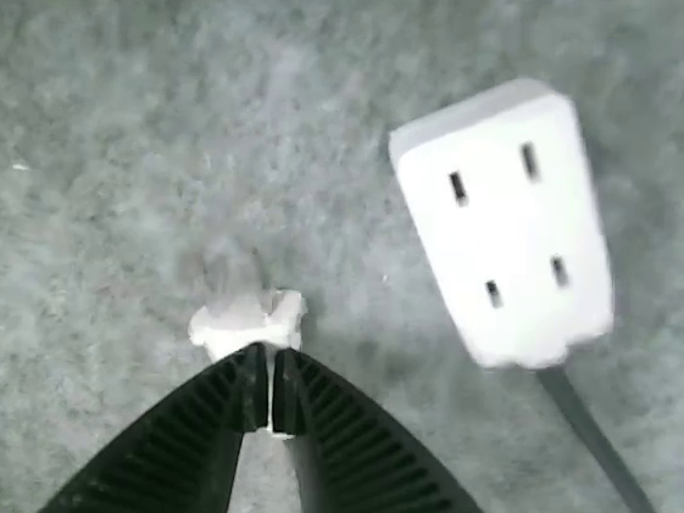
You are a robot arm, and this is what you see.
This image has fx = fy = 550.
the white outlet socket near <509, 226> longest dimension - 5cm
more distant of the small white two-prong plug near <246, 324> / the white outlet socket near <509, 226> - The small white two-prong plug
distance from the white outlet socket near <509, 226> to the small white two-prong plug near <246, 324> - 6cm
